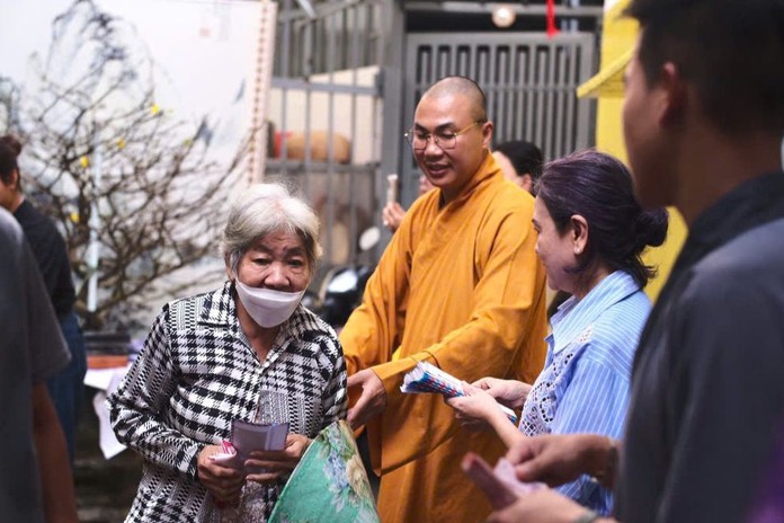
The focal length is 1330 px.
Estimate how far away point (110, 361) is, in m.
6.539
